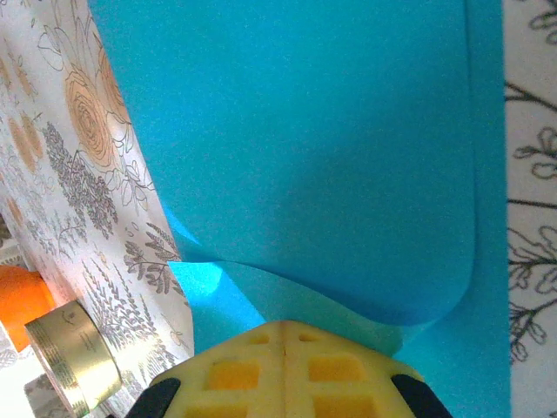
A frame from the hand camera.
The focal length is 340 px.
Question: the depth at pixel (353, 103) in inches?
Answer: 2.2 inches

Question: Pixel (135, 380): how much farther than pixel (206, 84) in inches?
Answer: 7.4 inches

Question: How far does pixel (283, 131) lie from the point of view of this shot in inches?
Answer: 2.7 inches

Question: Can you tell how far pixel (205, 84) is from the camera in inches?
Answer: 3.2 inches

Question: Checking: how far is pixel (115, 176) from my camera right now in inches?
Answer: 5.5 inches

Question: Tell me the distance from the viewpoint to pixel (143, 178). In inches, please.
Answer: 4.8 inches

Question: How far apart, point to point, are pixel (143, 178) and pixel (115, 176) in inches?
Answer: 1.0 inches

